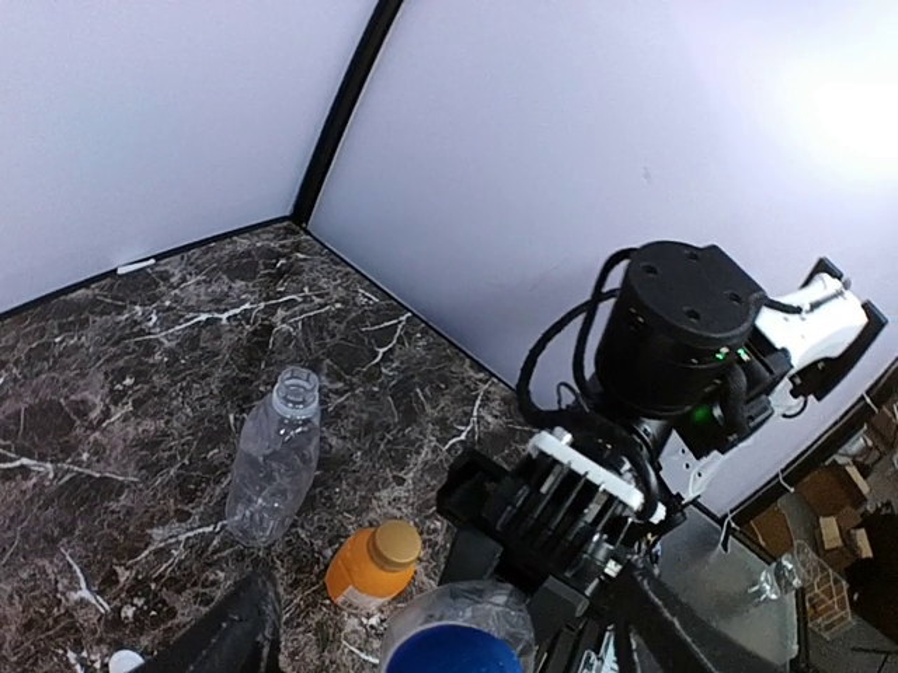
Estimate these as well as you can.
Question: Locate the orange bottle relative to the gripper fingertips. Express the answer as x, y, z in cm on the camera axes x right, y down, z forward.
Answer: (-5.3, 12.4, 25.3)

